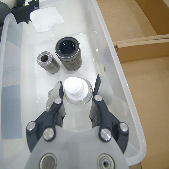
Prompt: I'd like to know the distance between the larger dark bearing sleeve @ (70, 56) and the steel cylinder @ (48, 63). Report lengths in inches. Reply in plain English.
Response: About 2.2 inches apart.

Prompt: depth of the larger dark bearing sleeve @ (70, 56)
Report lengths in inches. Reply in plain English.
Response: Estimated at 5.6 inches.

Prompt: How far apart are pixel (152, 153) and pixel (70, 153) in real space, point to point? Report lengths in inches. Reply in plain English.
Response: Around 9.1 inches, point to point.

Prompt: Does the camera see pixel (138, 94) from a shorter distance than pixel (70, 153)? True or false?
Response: false

